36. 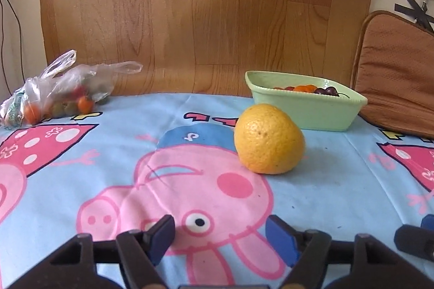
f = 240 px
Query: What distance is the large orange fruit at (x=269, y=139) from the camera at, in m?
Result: Around 0.181 metres.
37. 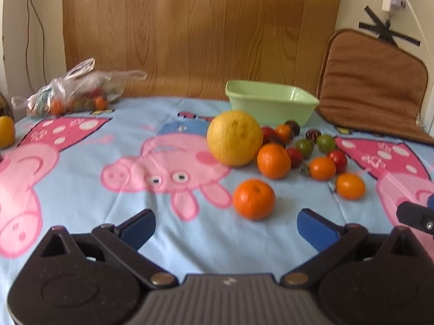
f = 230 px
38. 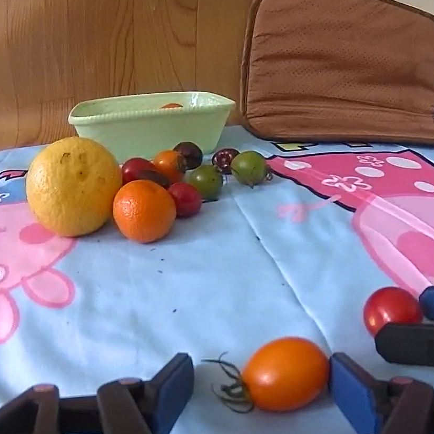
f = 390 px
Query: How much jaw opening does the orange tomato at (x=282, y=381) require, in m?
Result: Somewhere near 0.033 metres.
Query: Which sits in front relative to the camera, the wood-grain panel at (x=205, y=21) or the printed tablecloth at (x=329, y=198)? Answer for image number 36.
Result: Closer: the printed tablecloth
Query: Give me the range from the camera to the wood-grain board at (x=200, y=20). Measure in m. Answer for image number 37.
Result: Looks like 0.458 metres.
